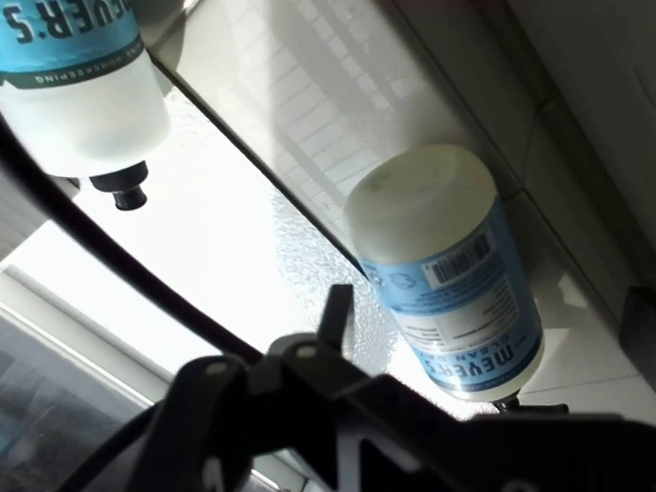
- What length does the bottle @ (x=433, y=248) have? Round it.
- about 12 centimetres
- How wide should I open the fingers to get around the bottle @ (x=433, y=248)? Round it.
- about 6 centimetres
